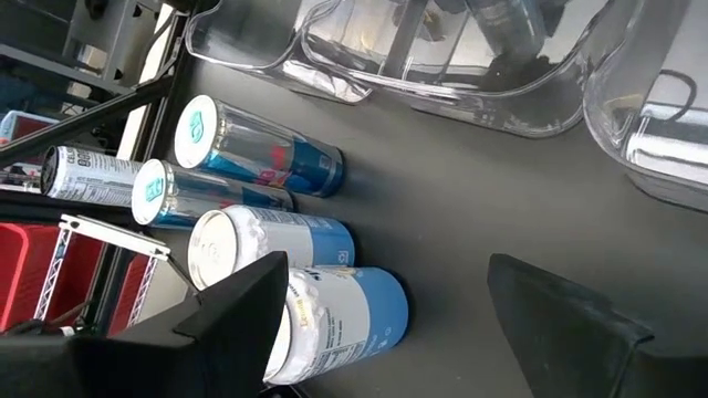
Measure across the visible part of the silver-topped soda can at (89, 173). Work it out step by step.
Actual size ≈ 5.2 cm
Edge pixels: (84, 201), (94, 153)
Apparent size = √((94 − 84)² + (201 − 153)²) = 49 px
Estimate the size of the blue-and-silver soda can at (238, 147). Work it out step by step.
Actual size ≈ 14.1 cm
Edge pixels: (178, 124), (338, 187)
Apparent size = √((338 − 178)² + (187 − 124)²) = 172 px
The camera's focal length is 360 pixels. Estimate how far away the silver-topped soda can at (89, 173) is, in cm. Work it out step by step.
Depth = focal length × actual size ÷ apparent size = 360 × 5.2 ÷ 49 = 38.2 cm
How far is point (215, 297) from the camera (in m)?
0.073
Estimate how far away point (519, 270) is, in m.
0.090
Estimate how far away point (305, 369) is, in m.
0.196
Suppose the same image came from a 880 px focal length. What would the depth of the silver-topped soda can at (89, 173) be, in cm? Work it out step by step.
Depth = focal length × actual size ÷ apparent size = 880 × 5.2 ÷ 49 = 93.4 cm
